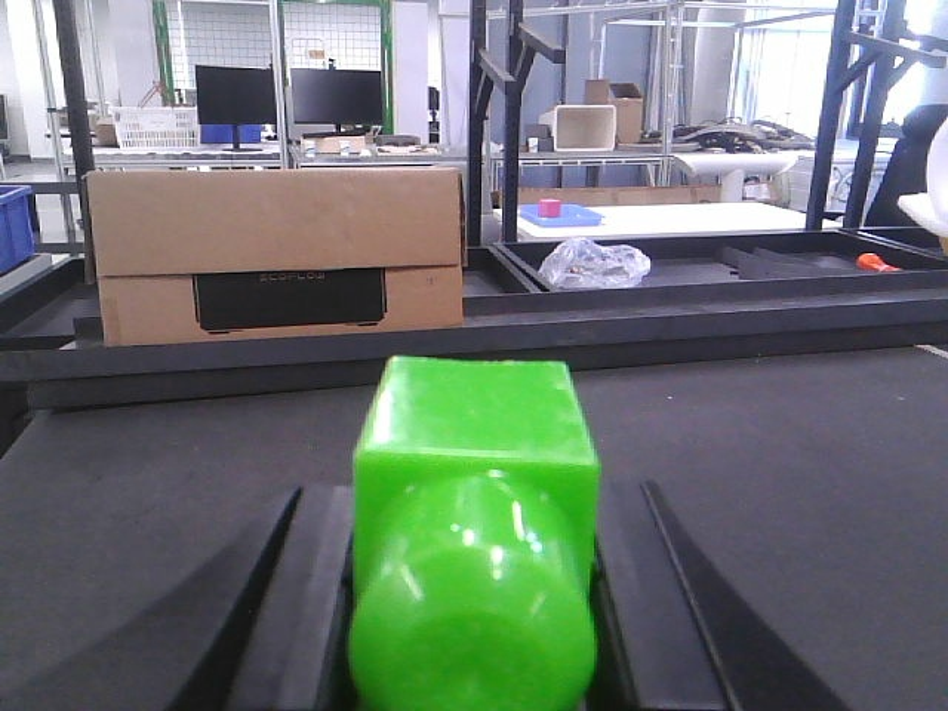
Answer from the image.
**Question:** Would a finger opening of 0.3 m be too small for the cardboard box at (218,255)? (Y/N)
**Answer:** N

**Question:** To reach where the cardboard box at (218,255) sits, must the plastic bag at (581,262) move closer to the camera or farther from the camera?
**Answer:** closer

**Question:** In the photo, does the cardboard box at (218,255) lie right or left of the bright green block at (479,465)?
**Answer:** left

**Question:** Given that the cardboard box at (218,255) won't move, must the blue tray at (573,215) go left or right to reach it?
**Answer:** left

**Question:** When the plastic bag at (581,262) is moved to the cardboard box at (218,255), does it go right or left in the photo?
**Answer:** left

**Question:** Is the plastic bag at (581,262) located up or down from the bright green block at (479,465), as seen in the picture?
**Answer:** up

